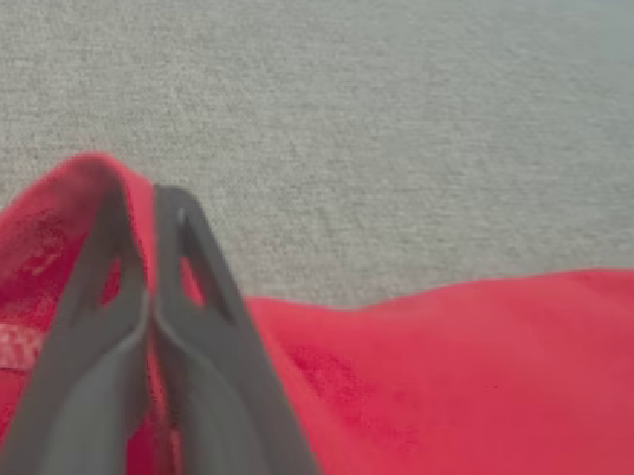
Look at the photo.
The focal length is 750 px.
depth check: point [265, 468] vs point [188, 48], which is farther point [188, 48]
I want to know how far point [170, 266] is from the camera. around 8.8 cm
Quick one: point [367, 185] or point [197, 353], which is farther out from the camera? point [367, 185]
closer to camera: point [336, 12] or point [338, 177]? point [338, 177]
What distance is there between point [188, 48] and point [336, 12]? around 7.2 cm
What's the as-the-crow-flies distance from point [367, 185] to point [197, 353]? around 12.7 cm
